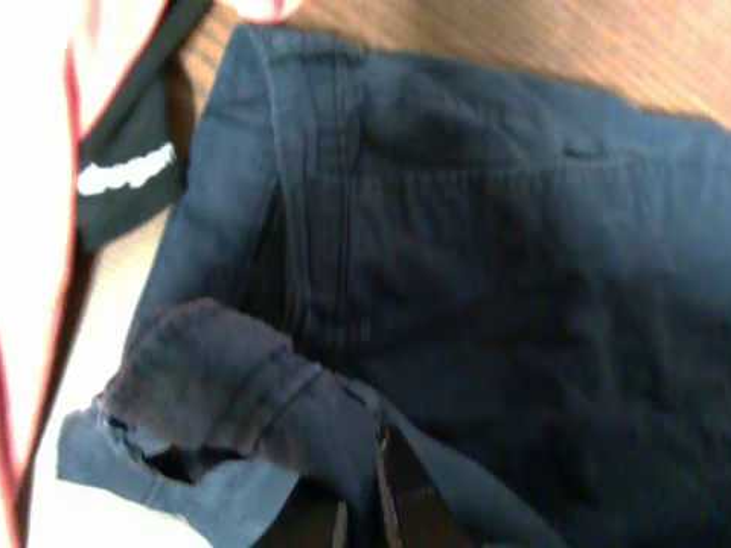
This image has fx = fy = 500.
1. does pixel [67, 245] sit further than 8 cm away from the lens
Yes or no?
yes
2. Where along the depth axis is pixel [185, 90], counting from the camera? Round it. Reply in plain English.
22 cm or so.
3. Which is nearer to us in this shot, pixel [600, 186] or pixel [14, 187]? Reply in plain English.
The nearer one is pixel [14, 187].
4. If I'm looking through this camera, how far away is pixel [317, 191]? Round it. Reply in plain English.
Approximately 22 cm.
